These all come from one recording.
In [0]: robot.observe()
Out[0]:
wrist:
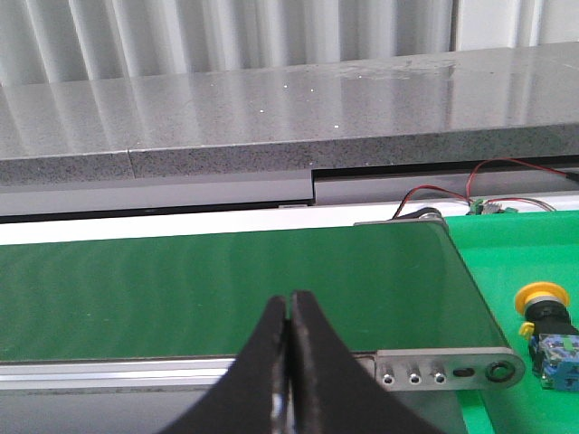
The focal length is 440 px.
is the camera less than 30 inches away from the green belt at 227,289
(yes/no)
yes
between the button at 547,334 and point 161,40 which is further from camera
point 161,40
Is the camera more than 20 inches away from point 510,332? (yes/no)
no
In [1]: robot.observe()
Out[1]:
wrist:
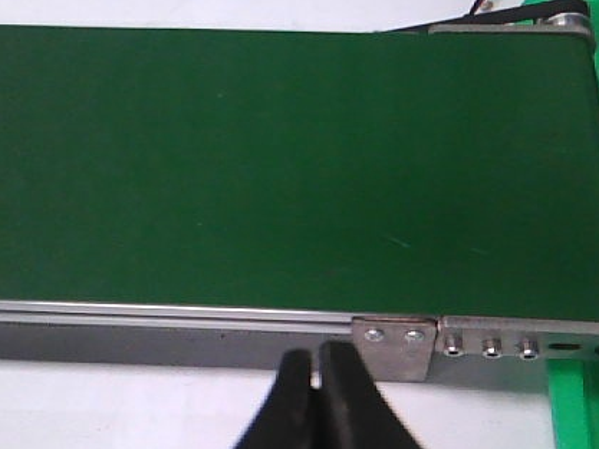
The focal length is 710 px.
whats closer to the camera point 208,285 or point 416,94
point 208,285
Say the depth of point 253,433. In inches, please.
3.4
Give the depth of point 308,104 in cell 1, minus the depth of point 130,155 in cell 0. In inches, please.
-9.2
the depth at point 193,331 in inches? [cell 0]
11.5
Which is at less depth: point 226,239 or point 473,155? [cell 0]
point 226,239
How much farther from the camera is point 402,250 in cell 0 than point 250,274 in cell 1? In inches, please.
2.8
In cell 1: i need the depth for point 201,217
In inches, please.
11.8
